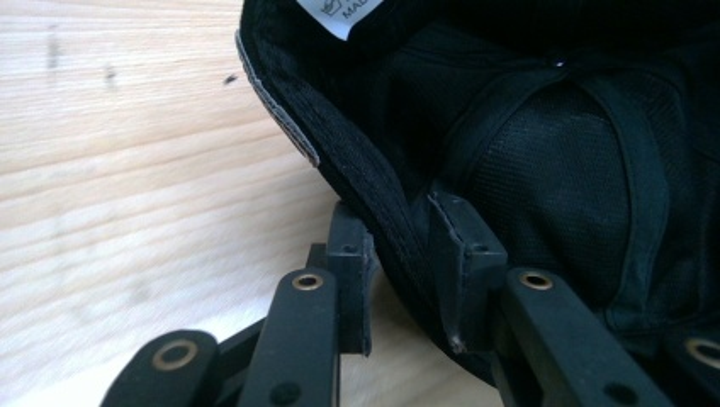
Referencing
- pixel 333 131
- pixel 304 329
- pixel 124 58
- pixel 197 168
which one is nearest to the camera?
pixel 304 329

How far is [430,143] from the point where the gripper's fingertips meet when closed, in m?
0.033

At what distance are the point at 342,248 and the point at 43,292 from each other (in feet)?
0.330

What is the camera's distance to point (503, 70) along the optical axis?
132 mm

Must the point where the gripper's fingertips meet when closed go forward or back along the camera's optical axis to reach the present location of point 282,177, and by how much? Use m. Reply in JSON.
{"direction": "forward", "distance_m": 0.034}

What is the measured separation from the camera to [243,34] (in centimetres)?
8.4

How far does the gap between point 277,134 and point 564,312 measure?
0.128 metres

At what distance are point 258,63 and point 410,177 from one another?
61mm

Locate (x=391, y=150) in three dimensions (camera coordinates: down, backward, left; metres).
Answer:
(-0.019, -0.129, -0.011)

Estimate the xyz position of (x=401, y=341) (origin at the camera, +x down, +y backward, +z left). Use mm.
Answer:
(46, -124, -14)

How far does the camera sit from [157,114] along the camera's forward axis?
152mm

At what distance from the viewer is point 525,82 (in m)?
0.117

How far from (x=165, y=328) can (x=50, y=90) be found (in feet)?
0.373

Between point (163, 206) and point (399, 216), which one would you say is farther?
point (163, 206)

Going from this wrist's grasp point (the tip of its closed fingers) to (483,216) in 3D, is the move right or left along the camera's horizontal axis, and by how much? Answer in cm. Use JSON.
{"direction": "right", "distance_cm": 2.6}

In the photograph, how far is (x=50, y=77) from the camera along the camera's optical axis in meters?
0.153

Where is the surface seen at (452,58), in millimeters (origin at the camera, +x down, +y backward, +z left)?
(-55, -140, -35)

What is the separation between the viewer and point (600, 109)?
0.421 ft

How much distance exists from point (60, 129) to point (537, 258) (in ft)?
0.576

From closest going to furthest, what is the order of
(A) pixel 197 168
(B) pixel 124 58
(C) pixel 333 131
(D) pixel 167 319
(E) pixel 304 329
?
(E) pixel 304 329, (C) pixel 333 131, (D) pixel 167 319, (A) pixel 197 168, (B) pixel 124 58

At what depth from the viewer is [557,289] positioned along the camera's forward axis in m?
0.067

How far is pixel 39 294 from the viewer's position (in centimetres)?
11.1

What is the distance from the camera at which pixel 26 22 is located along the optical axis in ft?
0.543

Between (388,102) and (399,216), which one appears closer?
(399,216)

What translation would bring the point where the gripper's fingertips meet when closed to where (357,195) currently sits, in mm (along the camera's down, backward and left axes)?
(-9, 27, 10)

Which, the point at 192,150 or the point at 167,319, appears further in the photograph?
the point at 192,150
